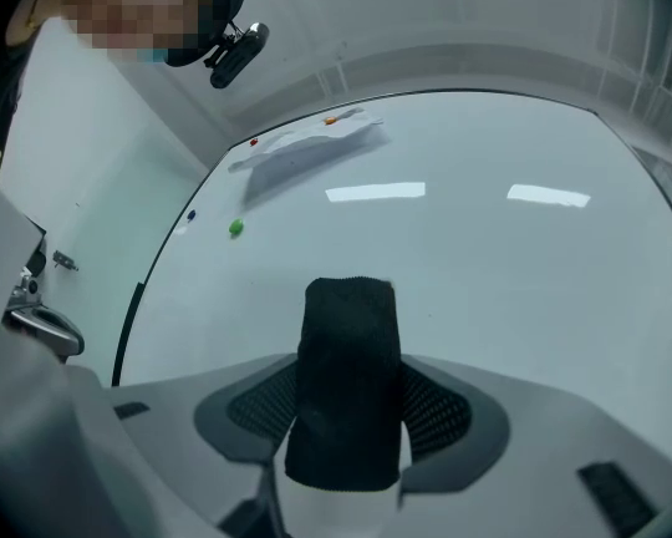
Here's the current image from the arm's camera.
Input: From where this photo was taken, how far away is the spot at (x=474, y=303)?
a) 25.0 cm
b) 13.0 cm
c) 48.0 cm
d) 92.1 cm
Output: b) 13.0 cm
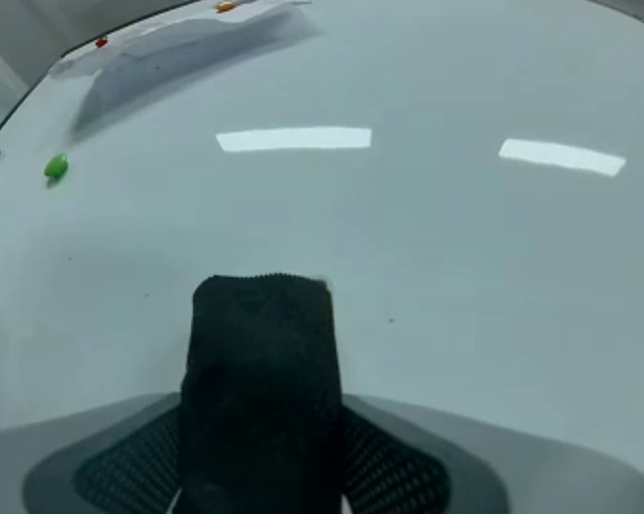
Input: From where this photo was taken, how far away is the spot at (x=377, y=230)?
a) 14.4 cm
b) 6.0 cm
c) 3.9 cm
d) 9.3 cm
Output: a) 14.4 cm
